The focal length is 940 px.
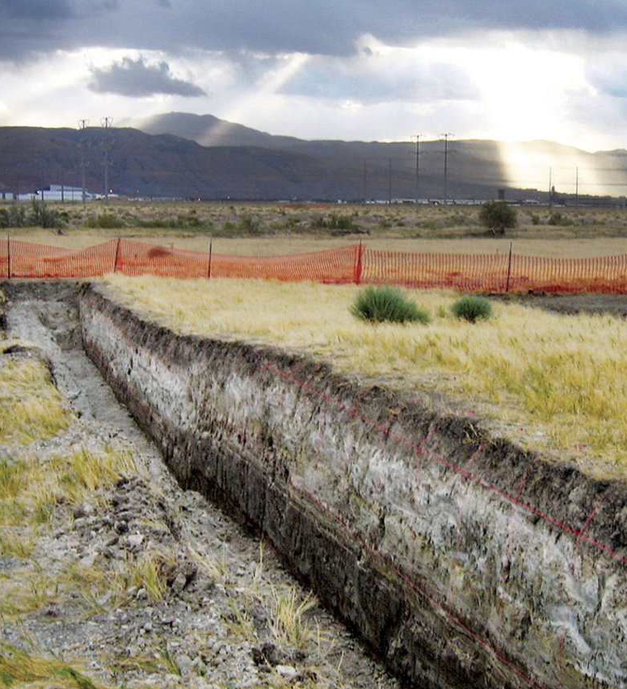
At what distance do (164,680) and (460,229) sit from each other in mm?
64345

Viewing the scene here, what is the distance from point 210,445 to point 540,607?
21.9 ft

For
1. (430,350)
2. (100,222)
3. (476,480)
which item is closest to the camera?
(476,480)

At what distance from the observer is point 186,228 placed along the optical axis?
2513 inches

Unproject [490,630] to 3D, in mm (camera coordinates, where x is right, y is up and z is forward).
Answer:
(1149, -1854, 6078)

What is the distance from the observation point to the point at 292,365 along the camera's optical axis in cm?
1075

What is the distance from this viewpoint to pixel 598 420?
296 inches

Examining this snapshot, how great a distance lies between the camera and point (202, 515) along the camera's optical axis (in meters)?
10.7

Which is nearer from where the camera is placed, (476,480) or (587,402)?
(476,480)

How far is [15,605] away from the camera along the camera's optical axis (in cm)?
693

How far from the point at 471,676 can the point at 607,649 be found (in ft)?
4.29

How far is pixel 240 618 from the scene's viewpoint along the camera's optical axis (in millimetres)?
6828

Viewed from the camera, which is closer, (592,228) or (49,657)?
(49,657)

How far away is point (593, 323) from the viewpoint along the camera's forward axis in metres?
14.3

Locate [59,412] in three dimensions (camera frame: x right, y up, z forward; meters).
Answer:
(-3.50, -0.93, 12.86)

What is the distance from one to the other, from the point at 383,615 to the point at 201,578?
1500mm

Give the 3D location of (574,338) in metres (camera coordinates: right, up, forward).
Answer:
(3.35, 0.07, 12.05)

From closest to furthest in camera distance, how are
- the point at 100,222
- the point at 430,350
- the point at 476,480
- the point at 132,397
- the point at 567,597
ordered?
1. the point at 567,597
2. the point at 476,480
3. the point at 430,350
4. the point at 132,397
5. the point at 100,222

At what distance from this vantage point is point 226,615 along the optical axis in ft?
23.0

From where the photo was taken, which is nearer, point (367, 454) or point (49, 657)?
point (49, 657)

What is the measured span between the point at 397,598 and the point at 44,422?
6.68 meters

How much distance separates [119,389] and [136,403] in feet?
5.46

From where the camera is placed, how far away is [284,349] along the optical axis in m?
11.6
